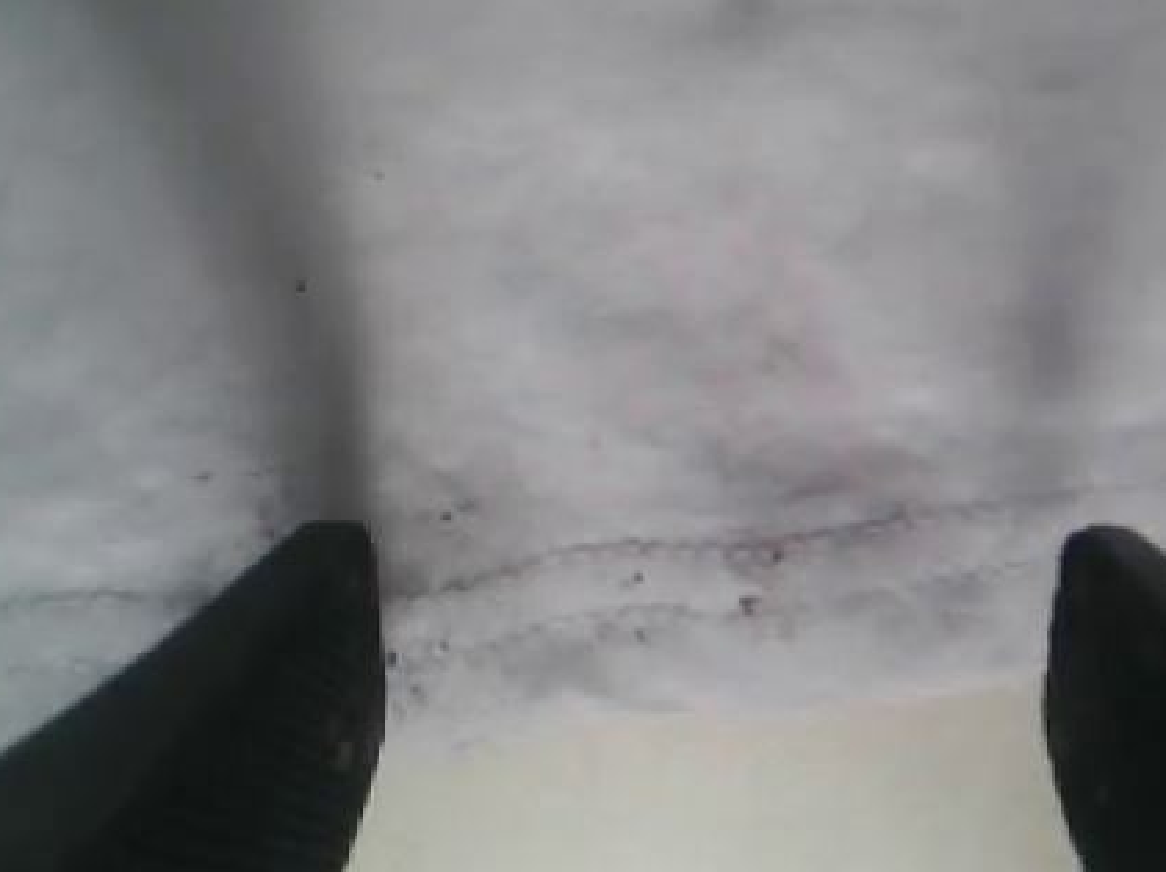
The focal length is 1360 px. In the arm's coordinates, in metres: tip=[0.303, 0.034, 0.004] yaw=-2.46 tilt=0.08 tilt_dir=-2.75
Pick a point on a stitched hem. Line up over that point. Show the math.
Stitched hem: pixel (746, 549)
Spot straight below the gripper: (690, 492)
Gap right in the picture ~ 0.006 m
Gap up in the picture ~ -0.007 m
Picture right, in the arm's axes = (cos(yaw), sin(yaw)) = (cos(-2.46), sin(-2.46)) = (-0.777, -0.630)
Picture up, in the arm's axes = (-sin(yaw), cos(yaw)) = (0.630, -0.777)
Move = gap right * picture right + gap up * picture up = 0.006 * (-0.777, -0.630) + (-0.007) * (0.630, -0.777) = (-0.009, 0.002) m
Goal = tip + move = (0.303, 0.034) + (-0.009, 0.002) = (0.294, 0.036) m
Distance to move = sqrt((-0.009)**2 + 0.002**2) = 0.009 m
Lined up already (within 0.02 m)? 0.009 < 0.02, so yes
